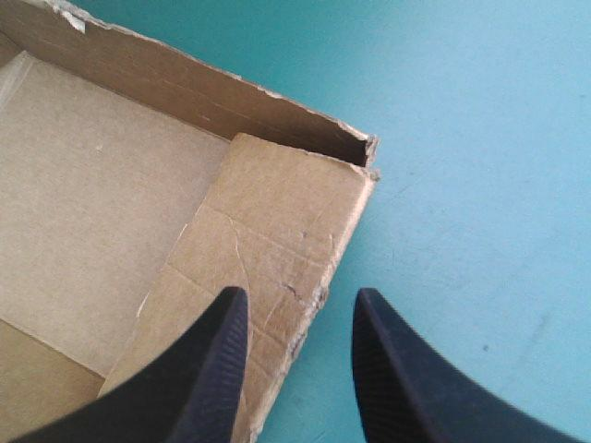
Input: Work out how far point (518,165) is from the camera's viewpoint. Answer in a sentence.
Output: Measured from the camera, point (518,165) is 0.289 m away.
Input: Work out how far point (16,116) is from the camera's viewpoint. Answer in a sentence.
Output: Measured from the camera, point (16,116) is 0.327 m away.
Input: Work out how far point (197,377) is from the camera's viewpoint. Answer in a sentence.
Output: Measured from the camera, point (197,377) is 0.076 m away.
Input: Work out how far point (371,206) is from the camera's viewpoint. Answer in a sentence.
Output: Measured from the camera, point (371,206) is 0.297 m away.
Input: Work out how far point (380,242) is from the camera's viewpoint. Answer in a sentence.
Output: Measured from the camera, point (380,242) is 0.293 m away.
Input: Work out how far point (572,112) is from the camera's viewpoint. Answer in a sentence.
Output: Measured from the camera, point (572,112) is 0.290 m away.
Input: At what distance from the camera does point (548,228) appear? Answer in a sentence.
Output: As far as I can tell, point (548,228) is 0.281 m from the camera.
